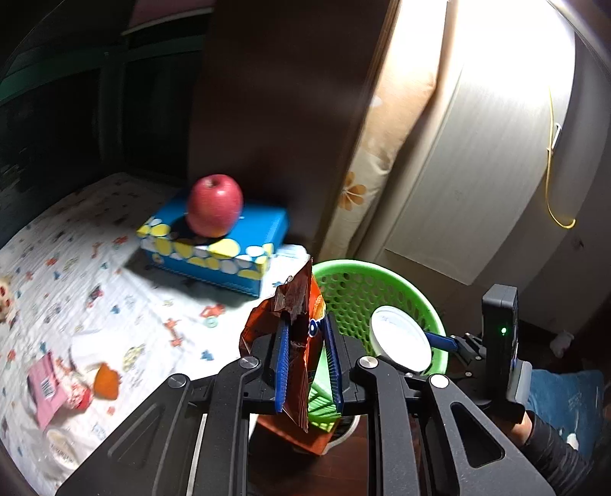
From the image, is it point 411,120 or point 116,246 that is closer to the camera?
point 116,246

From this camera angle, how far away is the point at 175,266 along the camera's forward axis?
0.354 m

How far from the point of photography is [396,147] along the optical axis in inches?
22.93

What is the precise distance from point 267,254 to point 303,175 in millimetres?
157

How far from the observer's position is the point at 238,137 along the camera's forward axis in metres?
0.364

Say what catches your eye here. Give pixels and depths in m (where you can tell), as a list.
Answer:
- orange scrap (106,386)
- pink packet (46,385)
- orange snack wrapper (296,321): 0.110 m
- green mesh basket (367,282)
- blue tissue box (218,248): 0.314 m
- red apple (215,205): 0.288 m

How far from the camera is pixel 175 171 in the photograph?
577mm

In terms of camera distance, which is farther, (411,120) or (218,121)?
(411,120)

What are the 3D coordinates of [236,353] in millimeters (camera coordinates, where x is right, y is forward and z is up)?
(-93, 292, -127)

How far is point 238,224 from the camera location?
1.182 ft

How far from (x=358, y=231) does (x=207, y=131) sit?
73.7 cm

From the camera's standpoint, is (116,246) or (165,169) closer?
(116,246)

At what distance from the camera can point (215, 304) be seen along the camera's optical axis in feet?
1.124

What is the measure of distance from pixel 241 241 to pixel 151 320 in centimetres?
18.9

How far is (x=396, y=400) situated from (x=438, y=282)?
80.5cm

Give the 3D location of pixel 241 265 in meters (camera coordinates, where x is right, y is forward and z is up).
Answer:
(-0.086, 0.313, -0.008)

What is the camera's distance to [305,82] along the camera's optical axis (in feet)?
0.935

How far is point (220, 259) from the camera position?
1.025 ft
